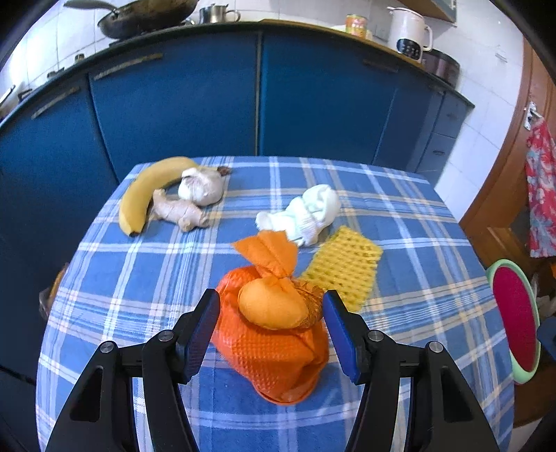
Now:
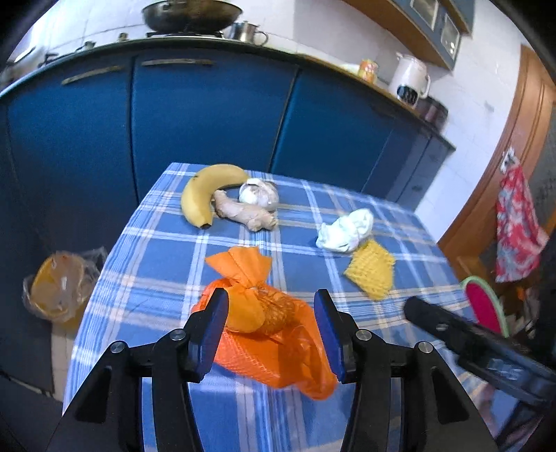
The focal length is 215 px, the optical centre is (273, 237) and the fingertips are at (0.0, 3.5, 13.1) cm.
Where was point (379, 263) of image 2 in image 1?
[356, 259]
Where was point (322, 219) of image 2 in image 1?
[281, 204]
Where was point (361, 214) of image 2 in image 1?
[314, 193]
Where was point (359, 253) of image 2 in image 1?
[326, 246]
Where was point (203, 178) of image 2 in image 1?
[141, 180]
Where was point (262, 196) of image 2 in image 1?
[196, 188]
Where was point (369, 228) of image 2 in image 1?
[329, 211]
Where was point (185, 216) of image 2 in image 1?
[120, 225]
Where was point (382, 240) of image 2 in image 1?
[372, 223]
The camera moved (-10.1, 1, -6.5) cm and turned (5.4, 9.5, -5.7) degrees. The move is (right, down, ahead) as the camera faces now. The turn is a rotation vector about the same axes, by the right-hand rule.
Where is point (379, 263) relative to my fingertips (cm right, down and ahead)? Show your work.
In image 1: (356, 259)
Lens distortion: too large to triangulate
Estimated depth ≈ 25.0 cm
Right of the camera ≈ 13.7 cm
Down from the camera ≈ 3.4 cm
Offset = (right, down, depth) − fingertips = (13.7, 3.4, 25.0) − (0.0, 3.5, 13.1) = (13.7, -0.1, 11.9) cm
Between the fingers? no
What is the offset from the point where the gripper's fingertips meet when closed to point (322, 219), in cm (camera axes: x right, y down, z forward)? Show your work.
In image 1: (281, 204)
Lens distortion: small
Without the rotation = (281, 204) rotated by (-5.4, -9.5, 5.7) degrees = (248, 224)
Shift in x = 248 − 322 = -74 px
Pixels from centre = 248 − 273 = -25 px
Depth = (focal length × move right − pixels from centre × move ahead) / shift = (215 × (-10.1) − (-25) × (-6.5)) / (-74) = (-2171.5 − 162.5) / (-74) = -2334 / (-74) = 31.5 cm
Right of the camera ≈ 7.4 cm
Down from the camera ≈ -2.6 cm
Offset = (right, down, depth) − fingertips = (7.4, -2.6, 31.5) − (0.0, 3.5, 13.1) = (7.4, -6.1, 18.4) cm
Between the fingers? no
